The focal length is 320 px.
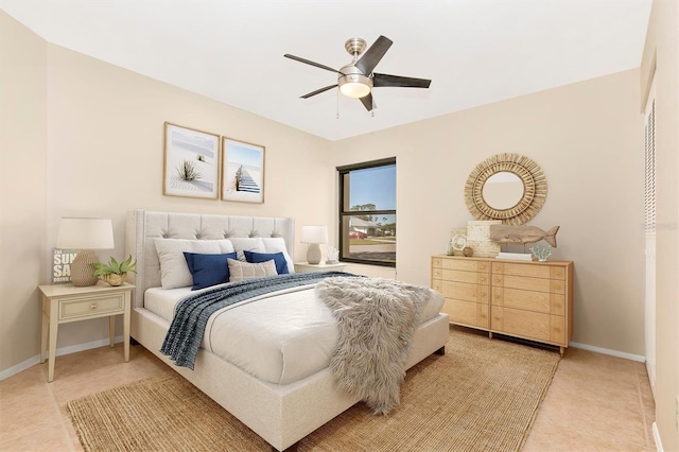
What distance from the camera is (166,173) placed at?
10.8 feet

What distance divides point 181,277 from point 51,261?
1.03 m

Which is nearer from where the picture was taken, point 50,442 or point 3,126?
point 50,442

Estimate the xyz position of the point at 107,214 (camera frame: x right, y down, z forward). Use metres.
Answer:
(-2.13, -0.10, 2.94)

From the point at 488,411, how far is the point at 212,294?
1942 millimetres

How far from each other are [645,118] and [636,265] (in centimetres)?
125

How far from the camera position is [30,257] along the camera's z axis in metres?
2.50

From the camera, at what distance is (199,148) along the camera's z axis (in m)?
3.55

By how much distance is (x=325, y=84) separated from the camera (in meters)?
3.25

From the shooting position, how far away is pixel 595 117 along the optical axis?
9.94 feet

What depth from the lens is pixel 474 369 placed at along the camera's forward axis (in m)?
2.52

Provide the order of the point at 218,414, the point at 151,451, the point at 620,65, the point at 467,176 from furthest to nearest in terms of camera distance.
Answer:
the point at 467,176
the point at 620,65
the point at 218,414
the point at 151,451

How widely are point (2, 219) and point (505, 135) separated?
4.54 metres

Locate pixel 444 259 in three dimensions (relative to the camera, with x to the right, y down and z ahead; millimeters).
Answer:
(1148, 367, 3514)

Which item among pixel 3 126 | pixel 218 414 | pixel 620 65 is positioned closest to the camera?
pixel 218 414

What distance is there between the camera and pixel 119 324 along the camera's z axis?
9.98 ft

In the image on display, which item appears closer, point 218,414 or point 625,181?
point 218,414

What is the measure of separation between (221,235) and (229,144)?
110 cm

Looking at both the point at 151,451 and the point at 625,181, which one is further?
the point at 625,181

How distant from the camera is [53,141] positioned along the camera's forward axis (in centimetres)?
265

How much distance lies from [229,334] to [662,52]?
2693mm

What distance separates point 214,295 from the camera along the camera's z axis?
7.32 feet

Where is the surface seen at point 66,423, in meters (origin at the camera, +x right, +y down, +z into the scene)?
(-1.53, 1.11, 1.79)
